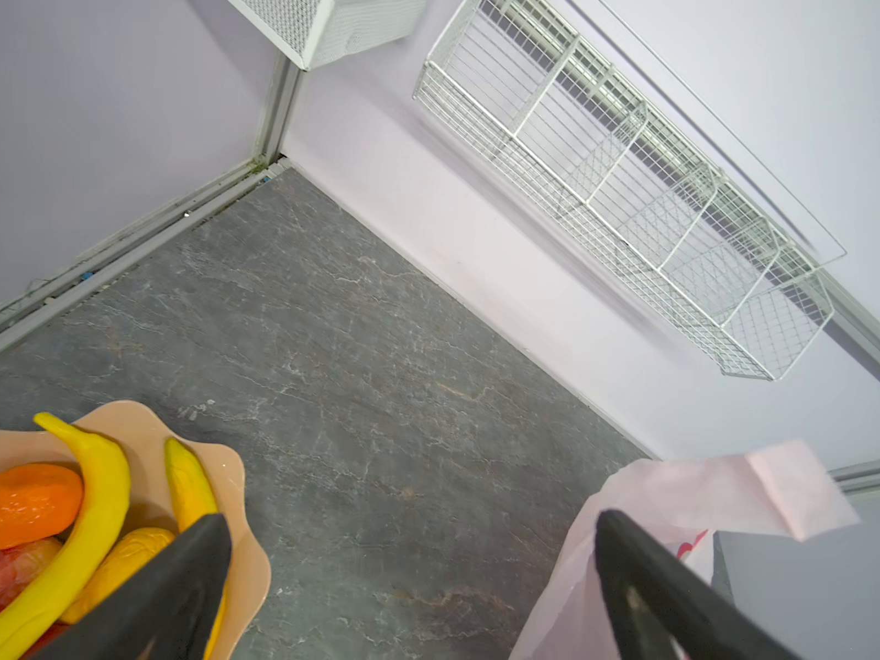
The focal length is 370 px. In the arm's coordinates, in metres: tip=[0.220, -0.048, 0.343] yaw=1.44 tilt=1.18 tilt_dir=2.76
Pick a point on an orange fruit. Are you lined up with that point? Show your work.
Orange fruit: pixel (23, 502)
Going straight down, the gripper lands at: (201, 601)
Gap right in the picture ≈ -0.133 m
Gap up in the picture ≈ 0.047 m
Picture right, in the arm's axes = (cos(yaw), sin(yaw)) = (cos(1.44), sin(1.44)) = (0.130, 0.991)
Picture up, in the arm's axes = (-sin(yaw), cos(yaw)) = (-0.991, 0.130)
Move = gap right * picture right + gap up * picture up = -0.133 * (0.130, 0.991) + 0.047 * (-0.991, 0.130) = (-0.064, -0.126) m
Goal = tip + move = (0.220, -0.048) + (-0.064, -0.126) = (0.156, -0.174) m
Distance to move = sqrt((-0.064)^2 + (-0.126)^2) = 0.141 m
Lined up (within 0.02 m)? 0.141 >= 0.02, so no
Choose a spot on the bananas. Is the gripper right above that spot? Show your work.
Bananas: pixel (103, 502)
Going straight down, the gripper lands at: (201, 601)
Gap right in the picture ≈ -0.092 m
Gap up in the picture ≈ 0.054 m
Picture right, in the arm's axes = (cos(yaw), sin(yaw)) = (cos(1.44), sin(1.44)) = (0.130, 0.991)
Picture up, in the arm's axes = (-sin(yaw), cos(yaw)) = (-0.991, 0.130)
Move = gap right * picture right + gap up * picture up = -0.092 * (0.130, 0.991) + 0.054 * (-0.991, 0.130) = (-0.065, -0.084) m
Goal = tip + move = (0.220, -0.048) + (-0.065, -0.084) = (0.155, -0.132) m
Distance to move = sqrt((-0.065)^2 + (-0.084)^2) = 0.106 m
Lined up (within 0.02 m)? 0.106 >= 0.02, so no
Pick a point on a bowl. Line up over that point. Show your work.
Bowl: pixel (232, 485)
Going straight down, the gripper lands at: (201, 601)
Gap right in the picture ≈ -0.005 m, after correcting for the viewing angle (in raw pixels, the point is right of the landing spot)
Gap up in the picture ≈ 0.077 m
Picture right, in the arm's axes = (cos(yaw), sin(yaw)) = (cos(1.44), sin(1.44)) = (0.130, 0.991)
Picture up, in the arm's axes = (-sin(yaw), cos(yaw)) = (-0.991, 0.130)
Move = gap right * picture right + gap up * picture up = -0.005 * (0.130, 0.991) + 0.077 * (-0.991, 0.130) = (-0.077, 0.005) m
Goal = tip + move = (0.220, -0.048) + (-0.077, 0.005) = (0.143, -0.043) m
Distance to move = sqrt((-0.077)^2 + 0.005^2) = 0.077 m
Already lined up (within 0.02 m)? 0.077 >= 0.02, so no
